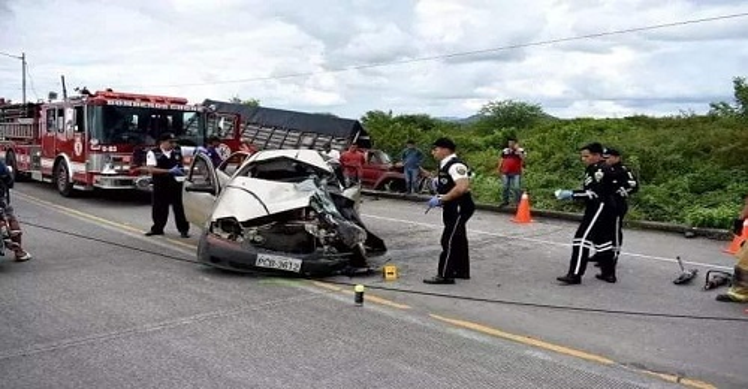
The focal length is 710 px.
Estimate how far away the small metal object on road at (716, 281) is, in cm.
784.4
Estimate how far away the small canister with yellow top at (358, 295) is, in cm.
655.9
